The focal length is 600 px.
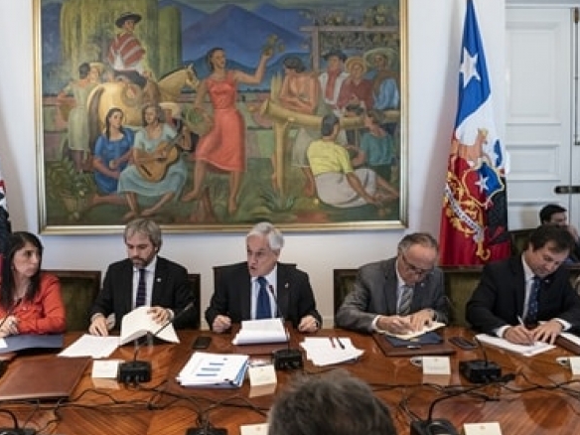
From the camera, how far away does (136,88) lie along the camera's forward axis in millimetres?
4220

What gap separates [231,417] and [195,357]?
21.8 inches

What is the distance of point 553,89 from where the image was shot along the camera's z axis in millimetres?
5030

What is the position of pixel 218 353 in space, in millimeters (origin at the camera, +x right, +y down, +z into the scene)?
(-275, 519, 2302)

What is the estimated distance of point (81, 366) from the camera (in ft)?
6.82

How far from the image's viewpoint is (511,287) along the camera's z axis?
3031 mm

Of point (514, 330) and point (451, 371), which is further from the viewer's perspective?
point (514, 330)

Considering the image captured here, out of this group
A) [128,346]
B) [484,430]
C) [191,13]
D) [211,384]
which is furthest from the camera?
[191,13]

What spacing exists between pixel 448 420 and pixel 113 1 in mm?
3639

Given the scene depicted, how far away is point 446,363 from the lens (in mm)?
2105

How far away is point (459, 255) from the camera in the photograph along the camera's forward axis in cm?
438

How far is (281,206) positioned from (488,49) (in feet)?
6.30

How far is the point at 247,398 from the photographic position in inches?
72.7

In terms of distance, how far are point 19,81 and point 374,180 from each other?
2.69m

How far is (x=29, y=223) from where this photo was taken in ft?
14.1

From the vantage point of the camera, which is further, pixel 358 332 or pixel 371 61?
pixel 371 61

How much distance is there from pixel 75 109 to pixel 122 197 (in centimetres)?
71

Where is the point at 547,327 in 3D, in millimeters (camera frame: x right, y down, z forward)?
(1018, 438, 2563)

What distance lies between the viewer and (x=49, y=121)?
4.17 meters

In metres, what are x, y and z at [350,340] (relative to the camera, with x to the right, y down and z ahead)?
(0.24, 0.50, 2.53)

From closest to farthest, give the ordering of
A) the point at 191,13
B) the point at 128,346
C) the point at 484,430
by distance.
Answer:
the point at 484,430 < the point at 128,346 < the point at 191,13

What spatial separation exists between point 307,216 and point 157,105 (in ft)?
4.42

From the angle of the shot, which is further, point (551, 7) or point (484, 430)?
point (551, 7)
